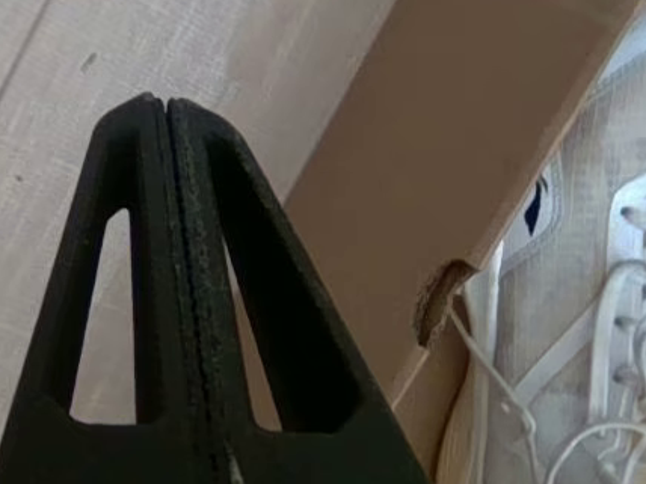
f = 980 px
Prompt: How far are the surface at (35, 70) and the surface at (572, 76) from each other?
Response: 0.187 m

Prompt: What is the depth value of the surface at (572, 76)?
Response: 0.289 m

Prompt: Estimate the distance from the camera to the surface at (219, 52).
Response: 0.381 m

